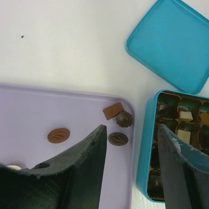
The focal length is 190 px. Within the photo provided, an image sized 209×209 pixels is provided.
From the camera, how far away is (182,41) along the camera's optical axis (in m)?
0.39

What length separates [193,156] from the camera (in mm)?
79

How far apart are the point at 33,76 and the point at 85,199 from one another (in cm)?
31.6

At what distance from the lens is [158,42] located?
387 millimetres

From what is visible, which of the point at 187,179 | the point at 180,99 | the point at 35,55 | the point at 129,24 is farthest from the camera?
the point at 129,24

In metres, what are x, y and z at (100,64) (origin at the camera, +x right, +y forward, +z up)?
(-0.007, 0.373, 0.079)

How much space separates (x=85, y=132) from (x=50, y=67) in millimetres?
137

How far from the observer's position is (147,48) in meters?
0.38

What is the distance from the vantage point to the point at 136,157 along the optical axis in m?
0.34

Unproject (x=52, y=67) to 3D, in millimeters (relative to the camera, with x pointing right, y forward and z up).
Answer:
(-94, 367, 68)

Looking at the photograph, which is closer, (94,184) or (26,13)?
(94,184)

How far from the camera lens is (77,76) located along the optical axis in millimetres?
366

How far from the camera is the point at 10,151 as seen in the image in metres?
0.33

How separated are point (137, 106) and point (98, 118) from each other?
3.09 inches

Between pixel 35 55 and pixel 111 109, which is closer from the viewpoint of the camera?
pixel 111 109

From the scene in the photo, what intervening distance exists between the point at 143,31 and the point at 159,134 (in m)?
0.32

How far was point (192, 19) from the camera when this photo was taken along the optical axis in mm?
403
